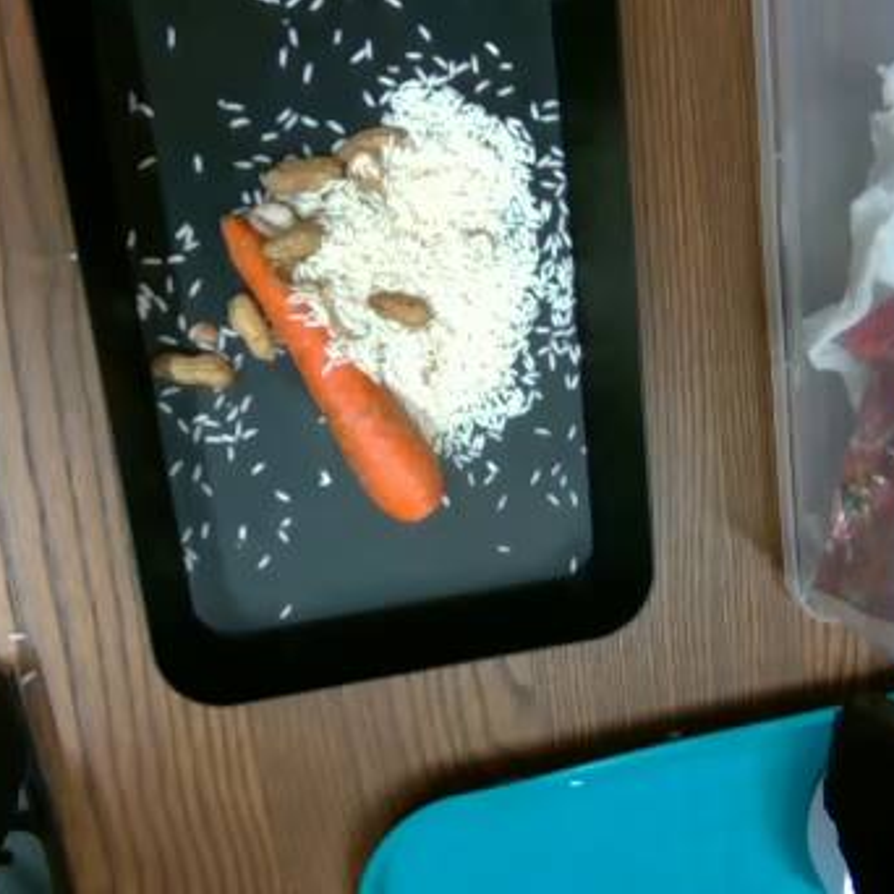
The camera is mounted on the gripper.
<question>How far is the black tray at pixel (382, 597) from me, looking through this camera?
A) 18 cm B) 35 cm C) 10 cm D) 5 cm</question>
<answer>B</answer>
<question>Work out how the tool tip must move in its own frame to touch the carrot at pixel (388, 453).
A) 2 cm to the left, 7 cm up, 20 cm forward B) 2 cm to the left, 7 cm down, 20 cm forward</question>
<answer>B</answer>
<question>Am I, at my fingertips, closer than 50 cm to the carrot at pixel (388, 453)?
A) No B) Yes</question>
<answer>B</answer>
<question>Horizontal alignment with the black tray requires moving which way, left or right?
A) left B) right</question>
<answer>A</answer>
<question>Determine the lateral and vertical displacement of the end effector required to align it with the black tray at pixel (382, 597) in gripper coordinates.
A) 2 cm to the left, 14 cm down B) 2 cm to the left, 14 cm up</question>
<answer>A</answer>
